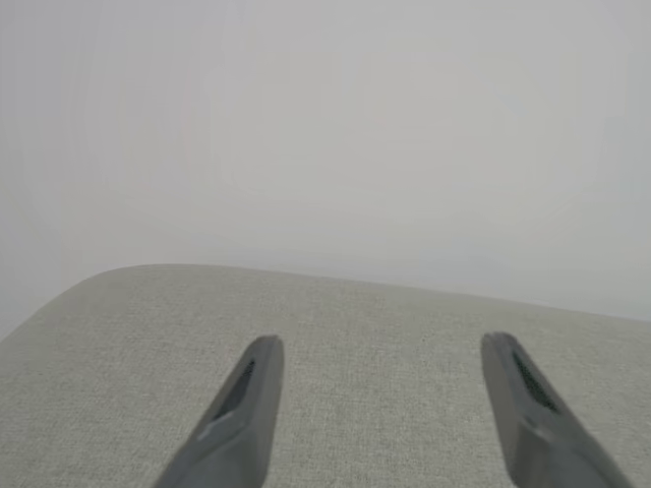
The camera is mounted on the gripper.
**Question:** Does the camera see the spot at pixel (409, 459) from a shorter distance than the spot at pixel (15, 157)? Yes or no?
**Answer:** yes

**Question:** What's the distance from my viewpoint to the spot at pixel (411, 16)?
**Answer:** about 48.3 centimetres

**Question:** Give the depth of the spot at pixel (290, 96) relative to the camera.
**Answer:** about 52.5 centimetres

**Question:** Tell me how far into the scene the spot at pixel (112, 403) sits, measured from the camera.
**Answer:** about 29.4 centimetres

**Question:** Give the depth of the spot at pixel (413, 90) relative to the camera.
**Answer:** about 51.2 centimetres

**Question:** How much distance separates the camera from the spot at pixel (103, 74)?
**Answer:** about 52.8 centimetres

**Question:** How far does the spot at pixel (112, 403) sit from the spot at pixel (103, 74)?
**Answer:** about 36.3 centimetres

